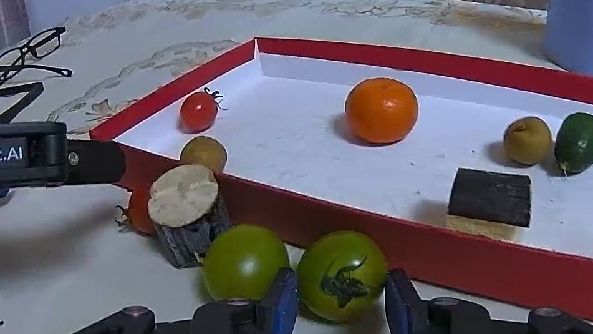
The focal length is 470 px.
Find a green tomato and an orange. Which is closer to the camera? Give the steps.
Green tomato: at (341, 274), depth ≈ 13.8 cm
Orange: at (381, 112), depth ≈ 27.2 cm
Depths: 13.8 < 27.2
Closer: green tomato
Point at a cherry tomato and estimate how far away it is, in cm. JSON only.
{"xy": [197, 112], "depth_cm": 30.4}
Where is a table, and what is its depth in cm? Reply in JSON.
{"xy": [35, 252], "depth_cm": 20.8}
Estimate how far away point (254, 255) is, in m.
0.144
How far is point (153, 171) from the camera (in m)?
0.229
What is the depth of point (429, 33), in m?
0.499
